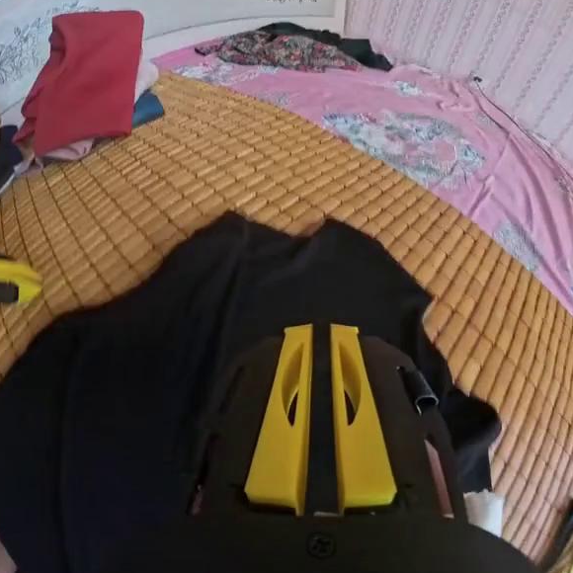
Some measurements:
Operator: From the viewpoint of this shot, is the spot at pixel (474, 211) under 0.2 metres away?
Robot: Nope.
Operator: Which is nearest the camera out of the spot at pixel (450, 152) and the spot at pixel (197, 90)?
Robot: The spot at pixel (450, 152).
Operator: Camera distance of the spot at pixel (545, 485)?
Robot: 0.176 metres.
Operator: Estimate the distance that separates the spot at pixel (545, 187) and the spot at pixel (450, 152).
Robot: 0.328 metres.
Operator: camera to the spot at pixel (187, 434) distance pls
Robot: 0.215 metres.
